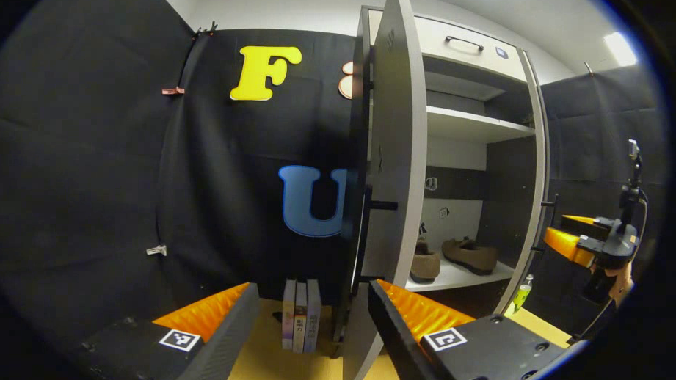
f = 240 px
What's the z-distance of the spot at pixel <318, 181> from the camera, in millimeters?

996 mm

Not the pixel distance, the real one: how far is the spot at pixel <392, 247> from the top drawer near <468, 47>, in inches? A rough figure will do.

24 in

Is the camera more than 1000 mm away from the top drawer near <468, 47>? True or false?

false

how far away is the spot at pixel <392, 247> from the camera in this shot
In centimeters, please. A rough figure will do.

25 cm

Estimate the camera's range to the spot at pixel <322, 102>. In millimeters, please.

975 mm

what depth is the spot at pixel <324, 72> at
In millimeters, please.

972 mm

